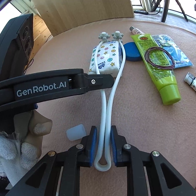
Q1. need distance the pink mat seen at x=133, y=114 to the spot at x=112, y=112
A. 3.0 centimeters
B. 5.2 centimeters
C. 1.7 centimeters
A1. A.

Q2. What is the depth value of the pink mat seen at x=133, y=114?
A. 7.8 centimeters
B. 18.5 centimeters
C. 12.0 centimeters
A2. C.

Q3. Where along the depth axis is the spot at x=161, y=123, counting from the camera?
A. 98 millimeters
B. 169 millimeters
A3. A.

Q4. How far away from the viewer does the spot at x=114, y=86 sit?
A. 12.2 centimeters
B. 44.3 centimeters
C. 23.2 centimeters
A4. A.

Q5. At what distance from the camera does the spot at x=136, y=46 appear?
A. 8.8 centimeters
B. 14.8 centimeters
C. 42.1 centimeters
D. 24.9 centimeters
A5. B.

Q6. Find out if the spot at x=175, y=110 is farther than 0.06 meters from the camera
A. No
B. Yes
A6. B.

